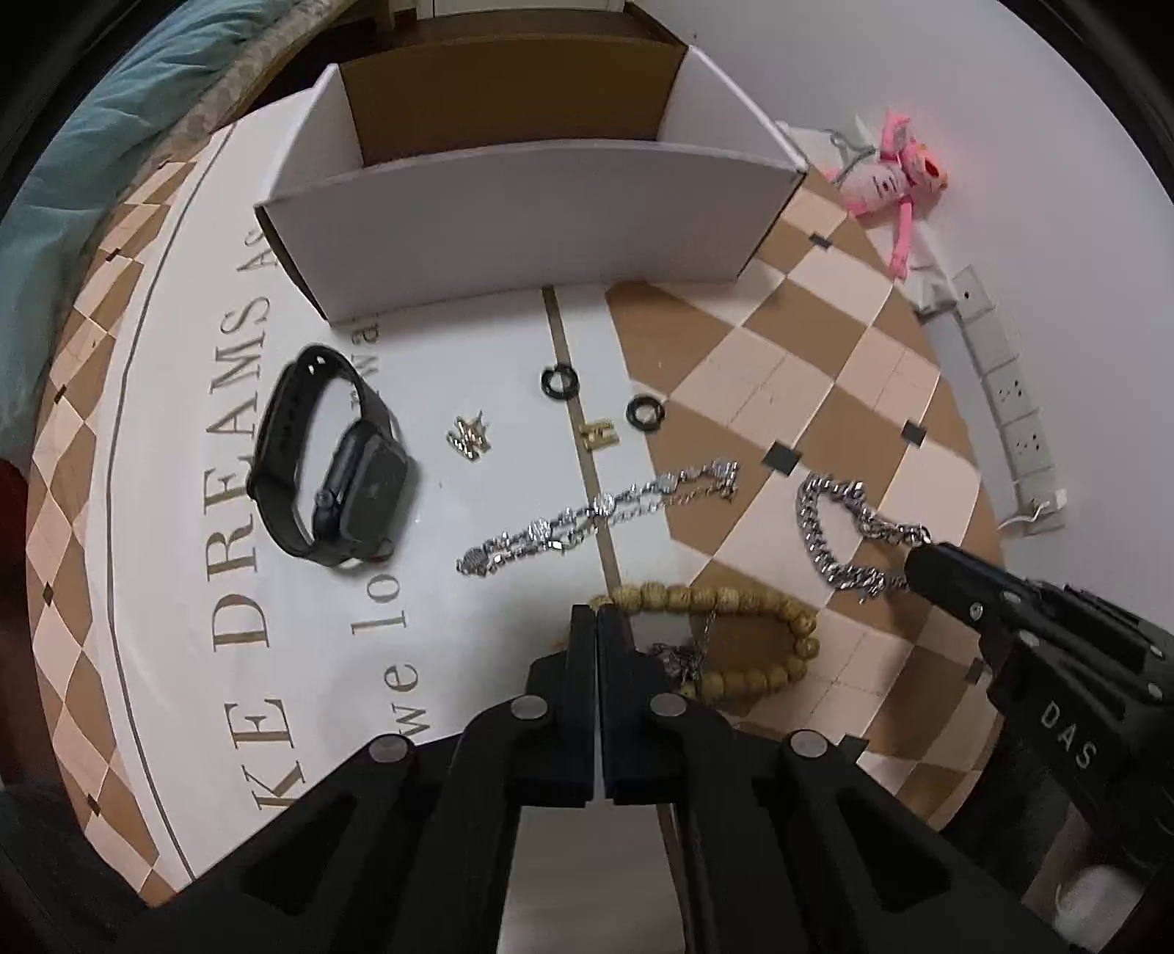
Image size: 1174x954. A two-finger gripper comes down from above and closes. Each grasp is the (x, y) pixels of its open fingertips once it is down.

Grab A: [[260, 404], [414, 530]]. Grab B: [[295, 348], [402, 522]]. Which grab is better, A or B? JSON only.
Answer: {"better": "A", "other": "blocked"}

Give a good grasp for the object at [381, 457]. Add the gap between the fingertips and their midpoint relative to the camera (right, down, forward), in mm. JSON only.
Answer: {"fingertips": [[248, 447], [440, 461]], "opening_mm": 77, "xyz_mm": [-86, -15, 132]}

